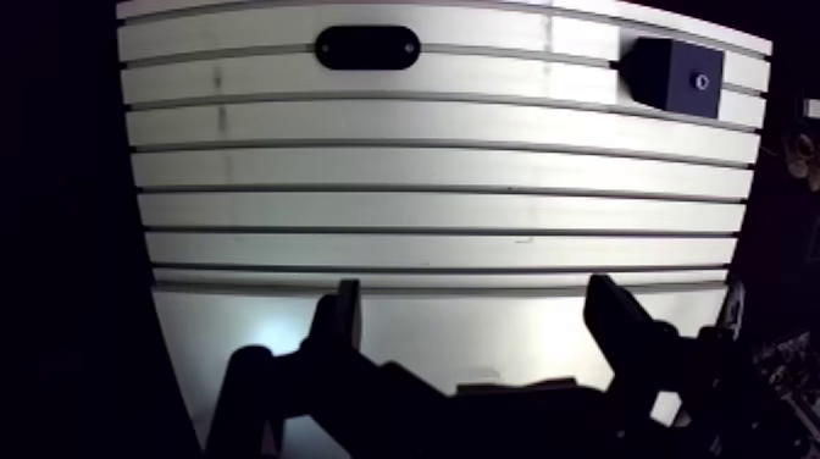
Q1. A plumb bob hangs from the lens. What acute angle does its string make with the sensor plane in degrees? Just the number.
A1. 68

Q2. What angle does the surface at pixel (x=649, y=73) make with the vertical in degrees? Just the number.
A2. 5

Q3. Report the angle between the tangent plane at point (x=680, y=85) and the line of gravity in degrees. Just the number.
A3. 88

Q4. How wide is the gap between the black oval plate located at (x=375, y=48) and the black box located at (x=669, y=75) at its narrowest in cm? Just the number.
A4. 22

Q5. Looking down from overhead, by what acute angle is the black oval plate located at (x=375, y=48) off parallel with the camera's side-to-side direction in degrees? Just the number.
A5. 2

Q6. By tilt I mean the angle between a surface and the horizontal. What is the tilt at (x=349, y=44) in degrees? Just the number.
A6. 2

